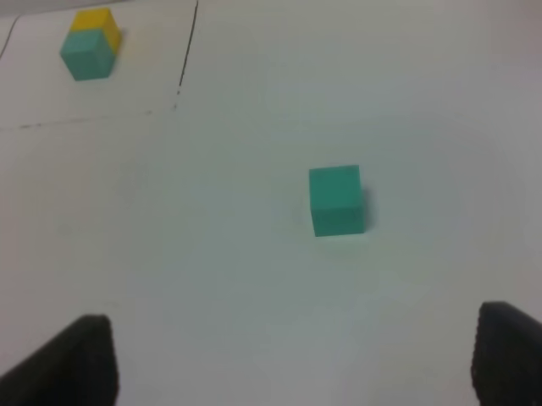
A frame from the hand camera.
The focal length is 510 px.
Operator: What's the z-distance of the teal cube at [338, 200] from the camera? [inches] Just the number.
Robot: 15.4
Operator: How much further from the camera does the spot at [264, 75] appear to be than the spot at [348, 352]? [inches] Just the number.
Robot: 7.7
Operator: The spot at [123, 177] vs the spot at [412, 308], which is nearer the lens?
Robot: spot at [412, 308]
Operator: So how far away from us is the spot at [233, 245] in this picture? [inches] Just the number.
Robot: 16.8
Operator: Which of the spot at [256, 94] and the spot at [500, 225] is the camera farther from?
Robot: spot at [256, 94]
